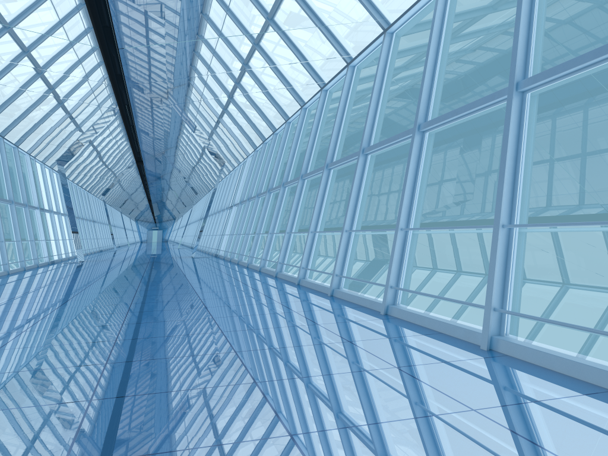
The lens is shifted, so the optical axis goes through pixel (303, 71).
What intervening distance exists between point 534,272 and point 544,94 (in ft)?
53.8

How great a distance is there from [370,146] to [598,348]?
45804mm

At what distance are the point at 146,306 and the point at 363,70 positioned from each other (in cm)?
3167

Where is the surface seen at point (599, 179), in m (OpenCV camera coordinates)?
(27.35, 10.02, 46.54)

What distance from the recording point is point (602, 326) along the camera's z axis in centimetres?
4206

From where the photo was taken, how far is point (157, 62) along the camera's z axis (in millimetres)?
8242

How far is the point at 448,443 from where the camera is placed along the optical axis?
2.28m

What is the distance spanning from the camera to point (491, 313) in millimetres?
4078

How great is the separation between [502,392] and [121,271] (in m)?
14.3

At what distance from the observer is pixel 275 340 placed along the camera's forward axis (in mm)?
4592

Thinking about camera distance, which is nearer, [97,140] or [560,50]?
[97,140]

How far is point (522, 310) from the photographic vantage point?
3914 centimetres

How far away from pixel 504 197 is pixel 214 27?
15.0 ft

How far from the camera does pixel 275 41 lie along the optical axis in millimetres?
8541

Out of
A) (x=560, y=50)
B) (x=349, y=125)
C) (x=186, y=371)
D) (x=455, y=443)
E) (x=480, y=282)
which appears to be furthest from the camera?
(x=560, y=50)

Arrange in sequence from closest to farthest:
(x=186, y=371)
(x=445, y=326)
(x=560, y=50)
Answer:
(x=186, y=371)
(x=445, y=326)
(x=560, y=50)

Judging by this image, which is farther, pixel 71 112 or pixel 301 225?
pixel 301 225

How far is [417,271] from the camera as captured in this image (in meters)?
32.4

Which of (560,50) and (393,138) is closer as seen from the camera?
(393,138)

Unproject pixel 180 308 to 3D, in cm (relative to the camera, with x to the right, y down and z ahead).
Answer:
(-167, 322, 682)

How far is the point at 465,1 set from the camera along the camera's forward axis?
48.8 m

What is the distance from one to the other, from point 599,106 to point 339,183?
34.3 meters

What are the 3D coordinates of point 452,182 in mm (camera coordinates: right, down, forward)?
(11242, 8441, 38148)
